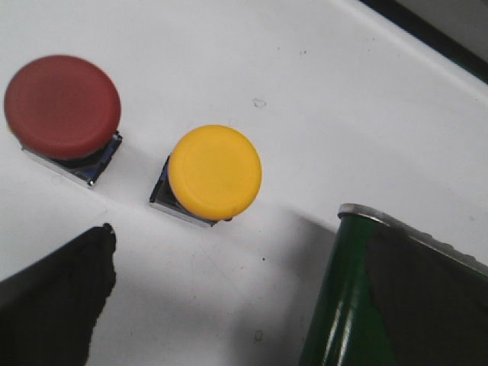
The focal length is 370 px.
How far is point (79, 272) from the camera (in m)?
0.09
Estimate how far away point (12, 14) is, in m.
0.21
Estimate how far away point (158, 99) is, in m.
0.23
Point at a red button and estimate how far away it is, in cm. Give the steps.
Location: (62, 101)
Edges: (62, 56), (62, 158)
Size in the image = 158 - 56 = 102 px
True size ≈ 3.8 cm
Depth = focal length · true size / size in the image = 370 · 3.8 / 102 = 13.8 cm
